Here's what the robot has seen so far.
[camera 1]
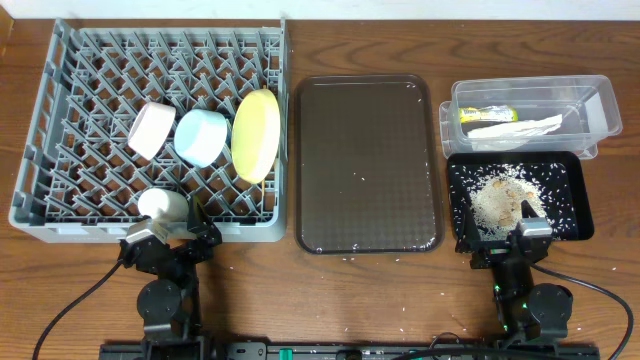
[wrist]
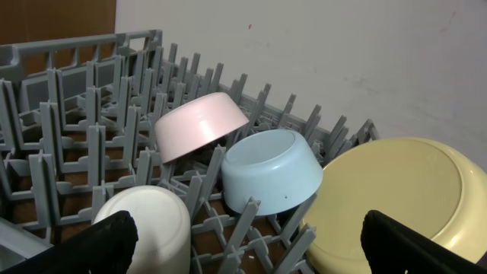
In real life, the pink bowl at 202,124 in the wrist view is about 4 inches long.
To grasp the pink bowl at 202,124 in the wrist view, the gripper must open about 2 inches.
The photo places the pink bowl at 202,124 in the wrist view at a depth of 10 inches.
